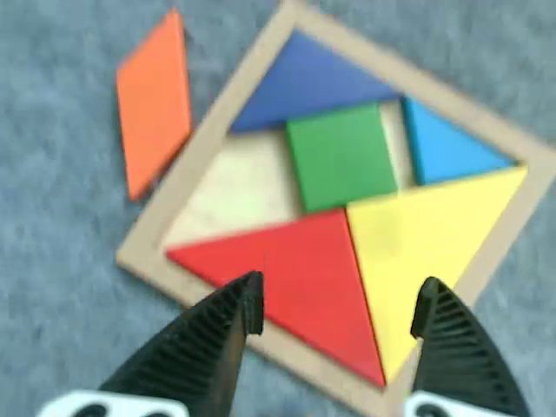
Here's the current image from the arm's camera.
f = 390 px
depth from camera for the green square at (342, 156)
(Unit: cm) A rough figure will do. 15
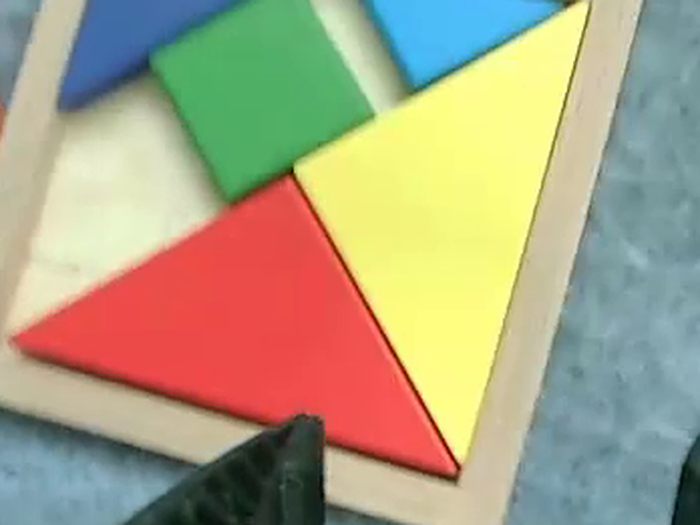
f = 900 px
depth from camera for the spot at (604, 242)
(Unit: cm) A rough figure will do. 18
